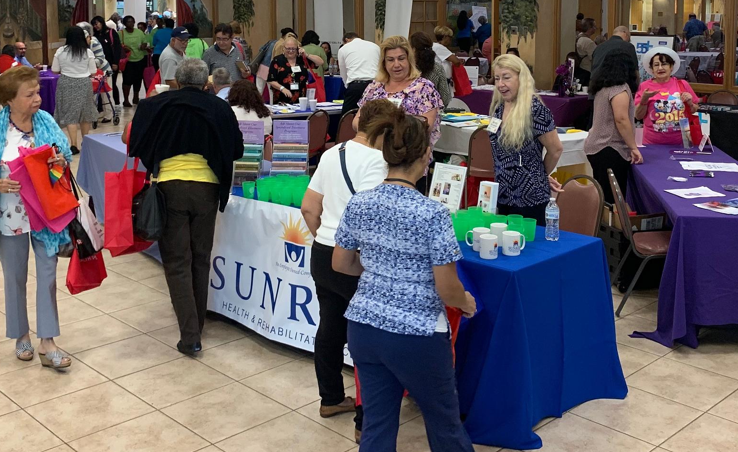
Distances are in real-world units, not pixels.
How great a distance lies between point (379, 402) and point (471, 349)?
925 millimetres

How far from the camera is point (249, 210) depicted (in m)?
4.74

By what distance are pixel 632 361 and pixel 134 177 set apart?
2.69 m

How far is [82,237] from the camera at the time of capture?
4.34 meters

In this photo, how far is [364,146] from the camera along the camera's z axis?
3332 millimetres

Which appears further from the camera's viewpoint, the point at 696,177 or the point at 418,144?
the point at 696,177

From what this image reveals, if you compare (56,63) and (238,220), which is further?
(56,63)

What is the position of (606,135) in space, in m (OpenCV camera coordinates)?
(1.55, -0.59, 5.71)

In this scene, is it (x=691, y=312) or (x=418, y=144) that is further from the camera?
(x=691, y=312)

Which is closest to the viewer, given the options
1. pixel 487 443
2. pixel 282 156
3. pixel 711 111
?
pixel 487 443

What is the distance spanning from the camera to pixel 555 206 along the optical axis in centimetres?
382

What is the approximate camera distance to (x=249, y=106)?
239 inches

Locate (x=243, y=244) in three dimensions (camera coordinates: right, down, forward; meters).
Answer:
(-0.68, 0.10, 4.82)

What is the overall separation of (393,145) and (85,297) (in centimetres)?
360

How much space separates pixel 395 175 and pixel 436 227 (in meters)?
0.22

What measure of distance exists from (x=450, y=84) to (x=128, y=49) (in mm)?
7440

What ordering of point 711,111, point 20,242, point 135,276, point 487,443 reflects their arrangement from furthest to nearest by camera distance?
point 711,111
point 135,276
point 20,242
point 487,443

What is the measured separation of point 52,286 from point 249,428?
135 centimetres

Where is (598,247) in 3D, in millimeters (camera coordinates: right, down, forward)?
(991, 94, 3766)

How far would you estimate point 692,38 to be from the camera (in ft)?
35.7

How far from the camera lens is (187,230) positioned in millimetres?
4518

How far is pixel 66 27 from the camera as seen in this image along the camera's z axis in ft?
60.9

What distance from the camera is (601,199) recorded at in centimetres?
457
